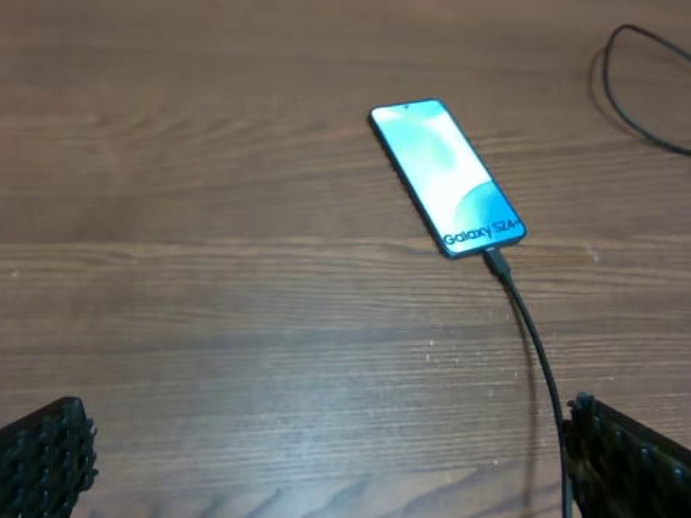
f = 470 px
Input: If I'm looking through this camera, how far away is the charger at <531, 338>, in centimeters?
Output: around 33.6 centimeters
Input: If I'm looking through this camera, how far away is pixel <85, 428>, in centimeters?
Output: around 9.0 centimeters
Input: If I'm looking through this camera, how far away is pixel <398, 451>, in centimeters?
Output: around 27.8 centimeters
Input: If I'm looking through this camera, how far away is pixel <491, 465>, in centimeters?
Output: around 28.5 centimeters
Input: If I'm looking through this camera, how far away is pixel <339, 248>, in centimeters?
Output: around 34.3 centimeters
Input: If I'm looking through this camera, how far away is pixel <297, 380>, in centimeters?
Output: around 28.6 centimeters
